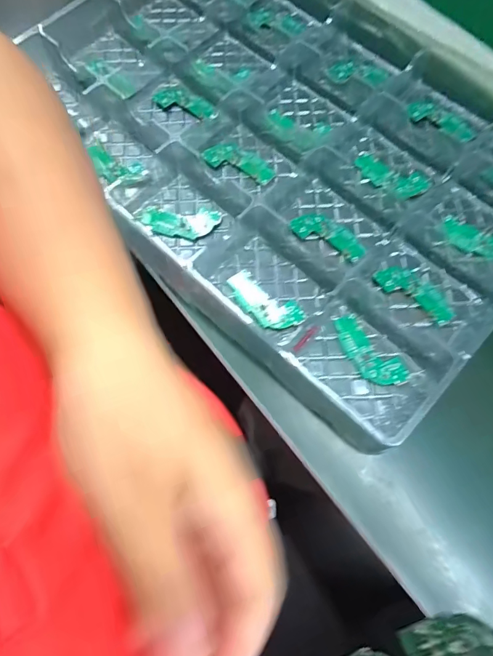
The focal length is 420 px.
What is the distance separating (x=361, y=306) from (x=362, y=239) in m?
0.06

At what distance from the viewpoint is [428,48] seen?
0.37 meters

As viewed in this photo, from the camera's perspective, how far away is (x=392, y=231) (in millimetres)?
337

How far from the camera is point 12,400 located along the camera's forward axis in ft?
0.56

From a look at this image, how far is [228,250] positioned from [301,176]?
0.305 ft

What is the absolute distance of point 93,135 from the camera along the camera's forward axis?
37.1cm

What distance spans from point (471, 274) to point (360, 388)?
0.13 metres

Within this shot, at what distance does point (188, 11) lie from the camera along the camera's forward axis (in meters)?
0.42

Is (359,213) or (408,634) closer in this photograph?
(408,634)

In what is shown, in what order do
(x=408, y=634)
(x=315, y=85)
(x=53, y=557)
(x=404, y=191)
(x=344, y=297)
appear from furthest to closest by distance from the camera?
(x=315, y=85), (x=404, y=191), (x=344, y=297), (x=408, y=634), (x=53, y=557)

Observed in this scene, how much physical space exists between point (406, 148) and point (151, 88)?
0.800 ft

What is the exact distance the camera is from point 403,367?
297 mm

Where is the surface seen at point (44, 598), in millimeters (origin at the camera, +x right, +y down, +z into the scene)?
(-72, 96, 148)

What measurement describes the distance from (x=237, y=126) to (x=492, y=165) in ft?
0.72

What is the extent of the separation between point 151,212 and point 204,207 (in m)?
0.04

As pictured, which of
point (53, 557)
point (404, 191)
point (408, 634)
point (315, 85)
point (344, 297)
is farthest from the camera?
point (315, 85)

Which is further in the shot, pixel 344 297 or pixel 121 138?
pixel 121 138

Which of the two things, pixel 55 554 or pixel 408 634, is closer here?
pixel 55 554

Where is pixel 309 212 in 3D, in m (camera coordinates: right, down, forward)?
(0.052, -0.096, 0.345)

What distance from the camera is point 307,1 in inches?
16.85

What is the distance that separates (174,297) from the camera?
326mm

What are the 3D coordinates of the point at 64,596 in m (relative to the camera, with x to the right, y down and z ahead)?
(-0.066, 0.098, 0.152)

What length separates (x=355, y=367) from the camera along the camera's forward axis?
0.984 ft
